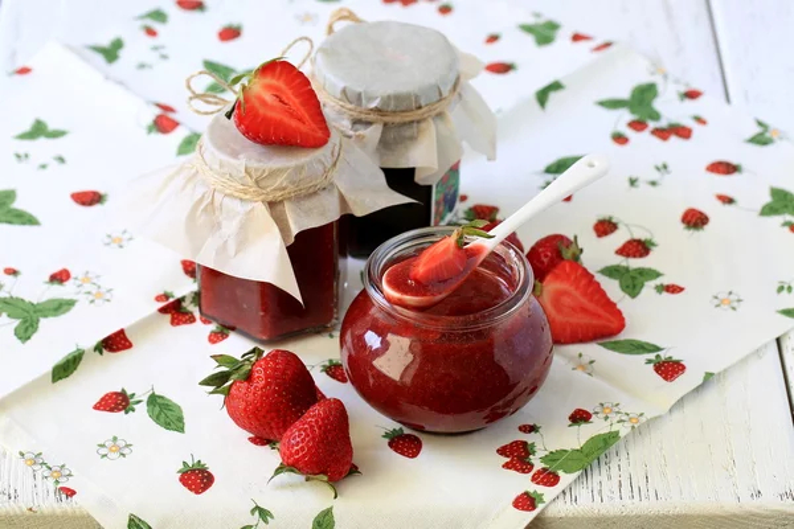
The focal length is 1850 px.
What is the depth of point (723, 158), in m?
0.909
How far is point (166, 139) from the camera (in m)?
0.896
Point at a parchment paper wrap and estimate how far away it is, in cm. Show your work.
Location: (244, 220)
Edge pixels: (127, 214), (408, 199)
Size in the image = √((408 - 127)² + (214 - 199)²) = 281 px
Physical size ≈ 11.2 cm
Distance = focal length × physical size / size in the image = 1850 × 11.2 / 281 = 73.7 cm
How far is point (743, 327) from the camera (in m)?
0.797
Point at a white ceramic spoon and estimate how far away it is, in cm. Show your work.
Location: (504, 229)
Edge pixels: (393, 303), (605, 158)
Size in the image = √((605 - 393)² + (303 - 158)²) = 257 px
Physical size ≈ 10.1 cm
Distance = focal length × physical size / size in the image = 1850 × 10.1 / 257 = 72.7 cm
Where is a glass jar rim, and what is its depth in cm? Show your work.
Location: (437, 320)
Edge pixels: (364, 270), (531, 294)
Size in the image = √((531 - 364)² + (294 - 270)²) = 169 px
Physical size ≈ 6.6 cm
Distance = focal length × physical size / size in the image = 1850 × 6.6 / 169 = 72.2 cm
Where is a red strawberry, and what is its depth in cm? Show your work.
Location: (264, 390)
Edge pixels: (204, 378), (316, 401)
Size in the image = √((316 - 204)² + (401 - 378)²) = 114 px
Physical size ≈ 4.4 cm
Distance = focal length × physical size / size in the image = 1850 × 4.4 / 114 = 71.4 cm
